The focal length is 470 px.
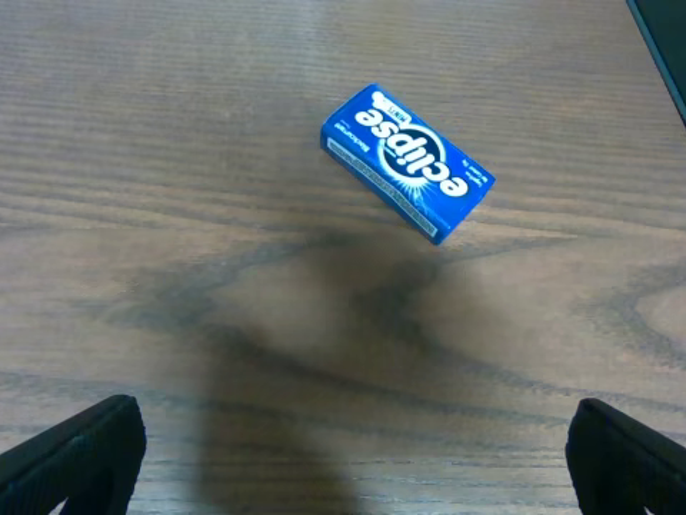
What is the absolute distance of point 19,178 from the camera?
22.1 cm

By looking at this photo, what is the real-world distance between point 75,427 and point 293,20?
0.814 ft

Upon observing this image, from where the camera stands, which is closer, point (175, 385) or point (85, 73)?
point (175, 385)

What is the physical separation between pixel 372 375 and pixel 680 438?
136mm

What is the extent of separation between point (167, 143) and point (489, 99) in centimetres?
17.1

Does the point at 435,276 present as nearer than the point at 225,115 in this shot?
Yes

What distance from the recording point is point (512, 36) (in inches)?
10.63

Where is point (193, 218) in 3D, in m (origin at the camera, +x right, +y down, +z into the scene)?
(-0.070, -0.018, 0.218)

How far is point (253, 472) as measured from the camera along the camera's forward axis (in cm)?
18.1

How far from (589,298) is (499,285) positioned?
0.04 metres

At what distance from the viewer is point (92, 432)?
0.08 meters

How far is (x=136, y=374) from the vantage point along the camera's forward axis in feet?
0.63

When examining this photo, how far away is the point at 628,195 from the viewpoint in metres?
0.24

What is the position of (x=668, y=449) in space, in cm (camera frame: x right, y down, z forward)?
(4.9, 2.9, 6.8)

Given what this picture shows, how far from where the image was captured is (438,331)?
8.07 inches

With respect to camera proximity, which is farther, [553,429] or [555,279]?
[555,279]

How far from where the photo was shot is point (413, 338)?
0.668 ft

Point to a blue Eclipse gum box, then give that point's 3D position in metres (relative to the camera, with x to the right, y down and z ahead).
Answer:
(409, 160), at (0.030, -0.043, 0.208)
